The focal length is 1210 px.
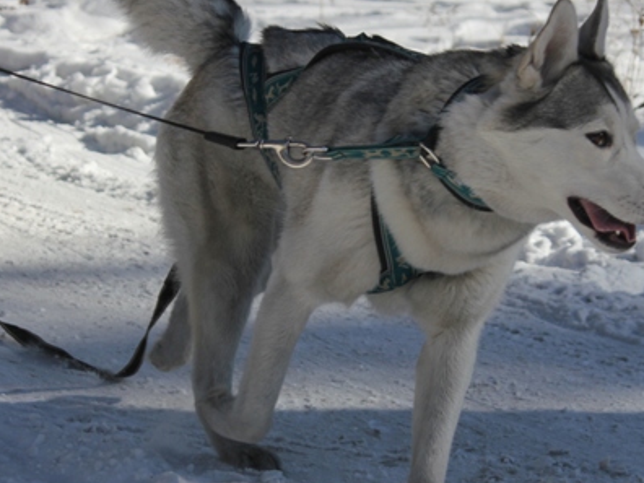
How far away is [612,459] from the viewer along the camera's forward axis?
4099mm

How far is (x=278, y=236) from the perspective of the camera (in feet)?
13.5

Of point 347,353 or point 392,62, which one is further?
point 347,353

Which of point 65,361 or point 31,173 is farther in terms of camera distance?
point 31,173

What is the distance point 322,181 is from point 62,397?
1356 mm

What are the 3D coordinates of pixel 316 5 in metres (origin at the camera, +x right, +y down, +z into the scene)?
(-0.05, -2.20, 11.22)

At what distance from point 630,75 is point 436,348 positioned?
600 centimetres

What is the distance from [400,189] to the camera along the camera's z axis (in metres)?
3.45

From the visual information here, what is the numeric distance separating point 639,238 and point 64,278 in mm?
2922

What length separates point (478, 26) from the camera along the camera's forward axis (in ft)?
34.2

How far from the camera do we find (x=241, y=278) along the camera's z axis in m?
4.26

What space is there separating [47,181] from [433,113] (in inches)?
154

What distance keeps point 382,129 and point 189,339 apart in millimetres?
1383

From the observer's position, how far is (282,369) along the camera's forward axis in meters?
3.77

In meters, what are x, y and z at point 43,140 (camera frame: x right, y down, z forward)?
(-1.71, -0.62, 7.50)

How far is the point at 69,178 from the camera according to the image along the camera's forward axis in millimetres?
7071

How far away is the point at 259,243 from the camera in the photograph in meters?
4.28

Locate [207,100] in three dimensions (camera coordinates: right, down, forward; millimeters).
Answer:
(-411, -509, 4358)

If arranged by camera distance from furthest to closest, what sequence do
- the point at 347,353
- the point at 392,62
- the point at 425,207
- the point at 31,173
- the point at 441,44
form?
the point at 441,44 → the point at 31,173 → the point at 347,353 → the point at 392,62 → the point at 425,207

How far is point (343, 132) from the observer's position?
382 centimetres

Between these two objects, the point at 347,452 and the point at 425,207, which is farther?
the point at 347,452

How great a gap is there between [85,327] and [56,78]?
400cm

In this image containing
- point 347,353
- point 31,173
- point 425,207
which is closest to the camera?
point 425,207
